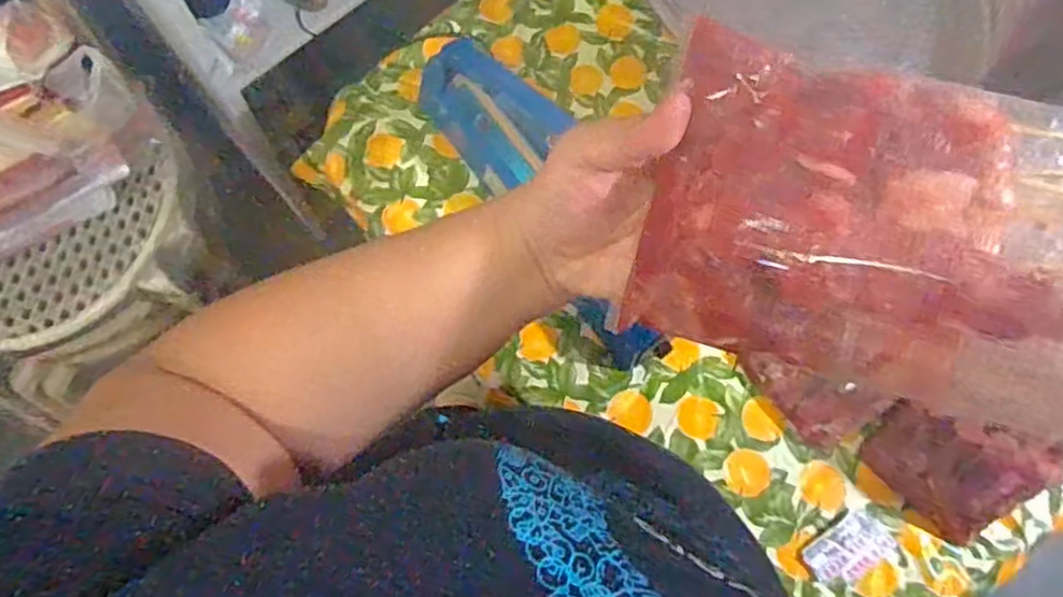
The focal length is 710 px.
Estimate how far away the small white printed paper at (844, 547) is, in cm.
70.3
